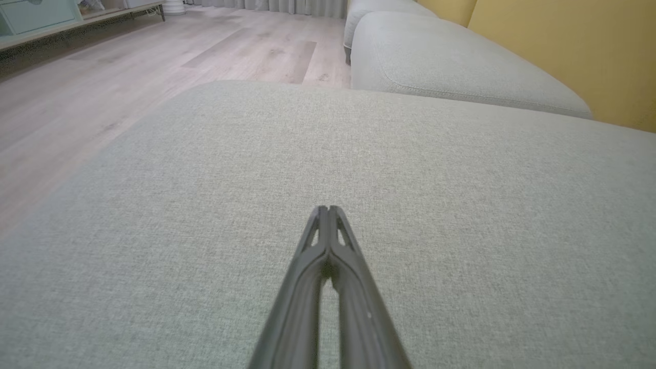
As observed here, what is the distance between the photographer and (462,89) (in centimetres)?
55.9

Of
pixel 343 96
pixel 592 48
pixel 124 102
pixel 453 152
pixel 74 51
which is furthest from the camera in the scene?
pixel 74 51

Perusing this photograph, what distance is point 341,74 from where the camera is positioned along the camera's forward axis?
1553mm

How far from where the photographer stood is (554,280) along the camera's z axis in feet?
0.562

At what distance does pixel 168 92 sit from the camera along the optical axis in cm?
117.3

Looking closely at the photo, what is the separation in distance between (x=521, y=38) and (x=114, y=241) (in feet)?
4.365

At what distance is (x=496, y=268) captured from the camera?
175 mm

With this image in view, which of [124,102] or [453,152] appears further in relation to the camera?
[124,102]

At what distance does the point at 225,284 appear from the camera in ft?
0.518

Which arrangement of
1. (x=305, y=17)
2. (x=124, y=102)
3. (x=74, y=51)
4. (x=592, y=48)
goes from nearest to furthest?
(x=592, y=48), (x=124, y=102), (x=74, y=51), (x=305, y=17)

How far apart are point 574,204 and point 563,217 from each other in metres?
0.029

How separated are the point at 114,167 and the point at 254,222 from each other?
6.48 inches

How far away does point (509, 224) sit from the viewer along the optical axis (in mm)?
202

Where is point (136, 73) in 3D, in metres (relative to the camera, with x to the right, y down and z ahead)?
(-1.046, -0.666, 1.325)

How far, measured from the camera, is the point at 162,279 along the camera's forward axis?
15.7 cm

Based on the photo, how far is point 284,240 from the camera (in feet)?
0.592

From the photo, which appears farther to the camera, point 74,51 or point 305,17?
point 305,17

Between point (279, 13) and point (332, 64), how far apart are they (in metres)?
1.925

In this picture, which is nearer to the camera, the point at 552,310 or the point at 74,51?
the point at 552,310

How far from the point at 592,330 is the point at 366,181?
18.5cm

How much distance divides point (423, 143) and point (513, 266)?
15.0 cm

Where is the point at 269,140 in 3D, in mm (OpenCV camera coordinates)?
(-62, -59, 267)

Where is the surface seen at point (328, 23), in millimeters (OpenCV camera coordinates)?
(14, -1921, 2763)
